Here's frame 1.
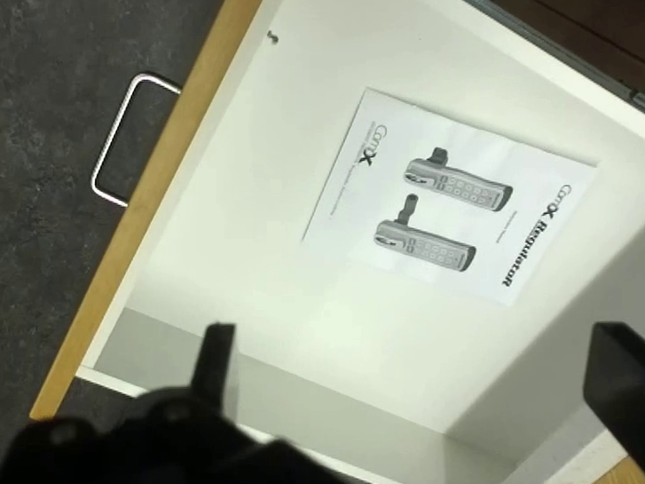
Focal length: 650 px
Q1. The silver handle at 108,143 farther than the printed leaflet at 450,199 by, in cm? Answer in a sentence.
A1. That's about 70 cm.

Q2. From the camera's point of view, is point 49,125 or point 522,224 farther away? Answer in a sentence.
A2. I'd go with point 49,125.

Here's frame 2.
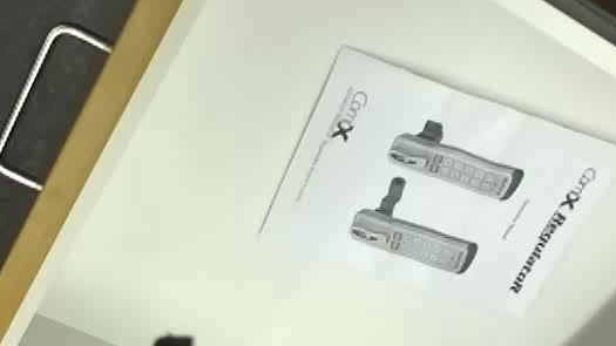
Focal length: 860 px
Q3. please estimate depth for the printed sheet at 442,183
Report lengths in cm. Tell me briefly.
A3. Close to 56 cm.

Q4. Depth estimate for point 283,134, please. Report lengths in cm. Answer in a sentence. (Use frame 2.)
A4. Its depth is about 54 cm.

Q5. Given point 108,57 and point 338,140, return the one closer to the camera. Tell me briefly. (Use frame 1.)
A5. Point 338,140, by the look of it.

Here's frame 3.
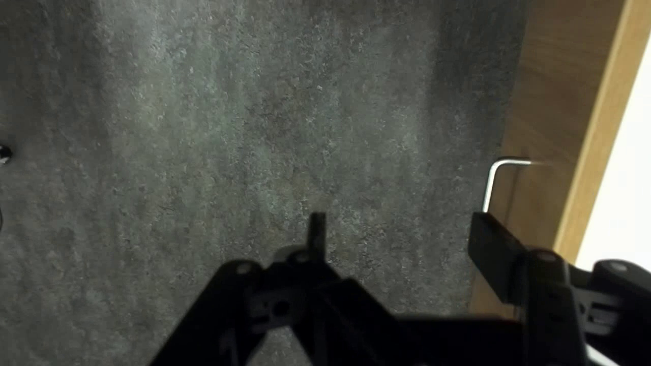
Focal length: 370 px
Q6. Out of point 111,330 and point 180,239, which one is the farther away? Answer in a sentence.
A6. I think point 111,330.

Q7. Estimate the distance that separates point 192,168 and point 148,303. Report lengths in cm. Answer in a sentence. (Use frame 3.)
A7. The distance is about 69 cm.

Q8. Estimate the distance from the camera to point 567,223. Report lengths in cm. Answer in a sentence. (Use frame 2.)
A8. It's about 58 cm away.

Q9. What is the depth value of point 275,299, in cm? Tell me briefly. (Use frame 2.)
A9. About 60 cm from the camera.

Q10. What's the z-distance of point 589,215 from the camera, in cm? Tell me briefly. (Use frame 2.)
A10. About 58 cm from the camera.

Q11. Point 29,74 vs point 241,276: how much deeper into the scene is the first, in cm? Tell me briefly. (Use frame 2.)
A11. Around 69 cm, I think.

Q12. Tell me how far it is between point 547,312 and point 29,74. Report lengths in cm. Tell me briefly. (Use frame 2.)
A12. About 92 cm apart.

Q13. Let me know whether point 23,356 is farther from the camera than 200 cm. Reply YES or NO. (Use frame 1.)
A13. NO

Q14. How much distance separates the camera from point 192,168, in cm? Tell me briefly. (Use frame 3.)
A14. Looks like 128 cm.

